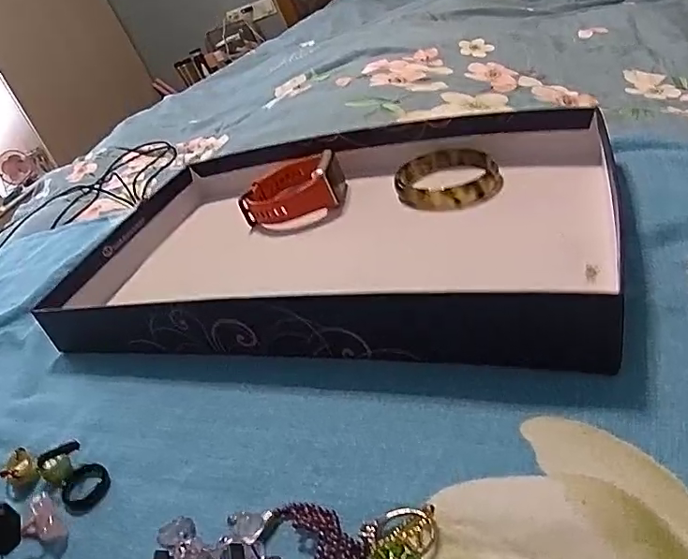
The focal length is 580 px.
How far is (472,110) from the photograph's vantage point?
0.604m

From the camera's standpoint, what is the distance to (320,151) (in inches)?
15.32

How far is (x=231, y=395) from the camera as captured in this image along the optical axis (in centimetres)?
22.8

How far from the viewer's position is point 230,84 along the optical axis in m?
1.338

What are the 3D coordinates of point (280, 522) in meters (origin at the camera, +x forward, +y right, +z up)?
(0.167, -0.018, -0.075)

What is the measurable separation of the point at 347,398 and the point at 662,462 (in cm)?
11.4

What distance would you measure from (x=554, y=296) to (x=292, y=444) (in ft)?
0.338

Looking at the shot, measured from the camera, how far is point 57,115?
7.961ft

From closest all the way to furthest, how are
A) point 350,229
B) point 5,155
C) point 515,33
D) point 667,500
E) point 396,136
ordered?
point 667,500, point 350,229, point 396,136, point 515,33, point 5,155

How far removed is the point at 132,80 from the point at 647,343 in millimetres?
3102

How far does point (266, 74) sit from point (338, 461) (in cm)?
117.7

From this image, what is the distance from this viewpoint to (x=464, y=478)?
0.164 metres

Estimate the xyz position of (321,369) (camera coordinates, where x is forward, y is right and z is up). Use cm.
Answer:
(22.7, -0.9, -3.6)

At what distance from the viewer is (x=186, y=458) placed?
20.4cm

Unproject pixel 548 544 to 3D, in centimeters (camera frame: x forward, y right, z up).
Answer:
(13.7, 5.9, -6.5)

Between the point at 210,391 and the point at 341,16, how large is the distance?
1.687m

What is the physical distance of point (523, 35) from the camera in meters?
0.955

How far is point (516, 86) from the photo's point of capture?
26.75 inches

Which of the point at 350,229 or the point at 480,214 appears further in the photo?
the point at 350,229

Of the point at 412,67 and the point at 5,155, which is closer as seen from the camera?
the point at 412,67

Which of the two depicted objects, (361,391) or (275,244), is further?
(275,244)

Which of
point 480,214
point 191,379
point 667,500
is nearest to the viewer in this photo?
point 667,500

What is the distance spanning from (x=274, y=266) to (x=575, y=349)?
175 millimetres
